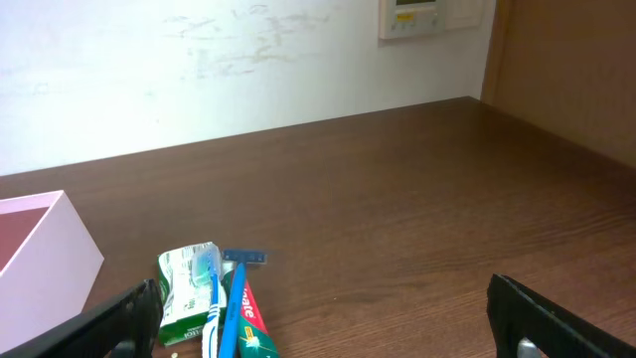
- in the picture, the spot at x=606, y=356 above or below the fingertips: below
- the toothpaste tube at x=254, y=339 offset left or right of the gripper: 0.05 m left
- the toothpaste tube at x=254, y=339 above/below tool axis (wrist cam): 0.14 m down
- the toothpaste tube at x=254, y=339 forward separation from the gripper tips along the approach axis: 0.10 m
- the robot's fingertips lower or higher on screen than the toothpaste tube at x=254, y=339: higher
